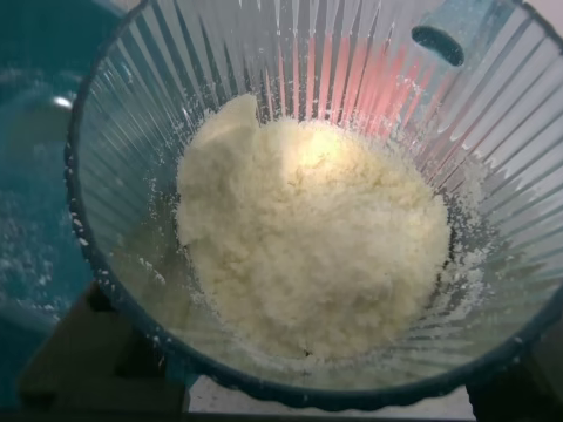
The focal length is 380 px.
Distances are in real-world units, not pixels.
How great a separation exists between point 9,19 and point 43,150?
0.081 meters

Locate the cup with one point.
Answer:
(513, 140)

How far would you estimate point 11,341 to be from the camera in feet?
0.707

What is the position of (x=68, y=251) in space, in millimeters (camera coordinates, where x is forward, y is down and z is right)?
(249, 27, -141)

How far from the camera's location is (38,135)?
25.1 centimetres

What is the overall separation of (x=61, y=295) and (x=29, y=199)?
2.63 inches

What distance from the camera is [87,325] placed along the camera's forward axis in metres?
0.076

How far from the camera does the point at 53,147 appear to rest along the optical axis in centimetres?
25.5

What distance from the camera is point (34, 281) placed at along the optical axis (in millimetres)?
235

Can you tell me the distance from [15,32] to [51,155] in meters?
0.076

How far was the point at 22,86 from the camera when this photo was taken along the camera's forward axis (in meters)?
0.240

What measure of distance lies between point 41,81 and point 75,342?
9.16 inches

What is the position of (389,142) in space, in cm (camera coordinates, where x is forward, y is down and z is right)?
(12.5, -2.2, 3.5)

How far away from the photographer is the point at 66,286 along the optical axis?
244 millimetres

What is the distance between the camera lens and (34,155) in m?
0.249
